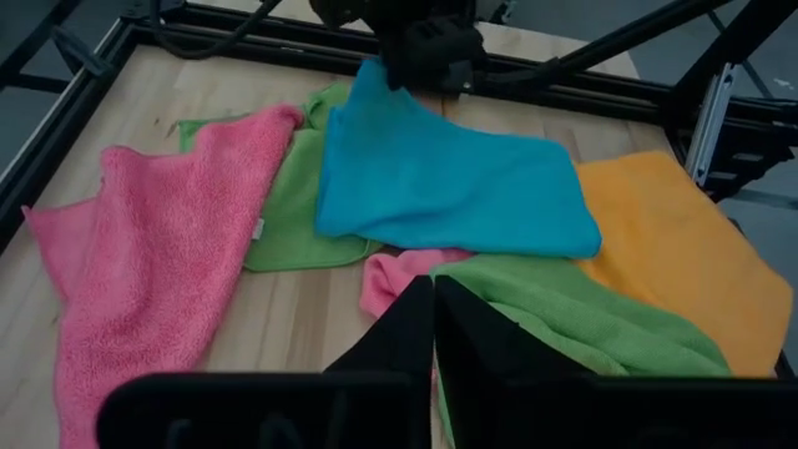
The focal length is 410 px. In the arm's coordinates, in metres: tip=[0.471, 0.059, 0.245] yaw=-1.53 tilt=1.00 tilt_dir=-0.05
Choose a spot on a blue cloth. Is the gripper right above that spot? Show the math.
Blue cloth: at (433, 185)
Where the gripper would land: (372, 448)
Offset right in the image ≈ 0.052 m
Offset up in the image ≈ 0.252 m
Image right, in the arm's axes = (cos(yaw), sin(yaw)) = (cos(-1.53), sin(-1.53)) = (0.041, -0.999)
Image up, in the arm's axes = (-sin(yaw), cos(yaw)) = (0.999, 0.041)
Move = offset right × image right + offset up × image up = 0.052 × (0.041, -0.999) + 0.252 × (0.999, 0.041) = (0.254, -0.042) m
Target = tip + move = (0.471, 0.059) + (0.254, -0.042) = (0.725, 0.017) m
Length of the move = √(0.254² + (-0.042)²) = 0.257 m
Lined up (within 0.02 m)? 0.257 ≥ 0.02, so no
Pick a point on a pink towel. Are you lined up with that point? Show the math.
Pink towel: at (145, 245)
Where the gripper would land: (372, 448)
Offset right in the image ≈ -0.201 m
Offset up in the image ≈ 0.141 m
Image right, in the arm's axes = (cos(yaw), sin(yaw)) = (cos(-1.53), sin(-1.53)) = (0.041, -0.999)
Image up, in the arm's axes = (-sin(yaw), cos(yaw)) = (0.999, 0.041)
Move = offset right × image right + offset up × image up = -0.201 × (0.041, -0.999) + 0.141 × (0.999, 0.041) = (0.133, 0.207) m
Target = tip + move = (0.471, 0.059) + (0.133, 0.207) = (0.604, 0.266) m
Length of the move = √(0.133² + 0.207²) = 0.246 m
Lined up (within 0.02 m)? 0.246 ≥ 0.02, so no
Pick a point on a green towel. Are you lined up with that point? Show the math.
Green towel: at (289, 248)
Where the gripper would land: (372, 448)
Offset right in the image ≈ -0.086 m
Offset up in the image ≈ 0.161 m
Image right, in the arm's axes = (cos(yaw), sin(yaw)) = (cos(-1.53), sin(-1.53)) = (0.041, -0.999)
Image up, in the arm's axes = (-sin(yaw), cos(yaw)) = (0.999, 0.041)
Move = offset right × image right + offset up × image up = -0.086 × (0.041, -0.999) + 0.161 × (0.999, 0.041) = (0.157, 0.093) m
Target = tip + move = (0.471, 0.059) + (0.157, 0.093) = (0.628, 0.152) m
Length of the move = √(0.157² + 0.093²) = 0.182 m
Lined up (within 0.02 m)? 0.182 ≥ 0.02, so no
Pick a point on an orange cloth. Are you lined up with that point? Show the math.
Orange cloth: at (677, 260)
Where the gripper would land: (372, 448)
Offset right in the image ≈ 0.327 m
Offset up in the image ≈ 0.189 m
Image right, in the arm's axes = (cos(yaw), sin(yaw)) = (cos(-1.53), sin(-1.53)) = (0.041, -0.999)
Image up, in the arm's axes = (-sin(yaw), cos(yaw)) = (0.999, 0.041)
Move = offset right × image right + offset up × image up = 0.327 × (0.041, -0.999) + 0.189 × (0.999, 0.041) = (0.202, -0.319) m
Target = tip + move = (0.471, 0.059) + (0.202, -0.319) = (0.673, -0.260) m
Length of the move = √(0.202² + (-0.319)²) = 0.378 m
Lined up (within 0.02 m)? 0.378 ≥ 0.02, so no
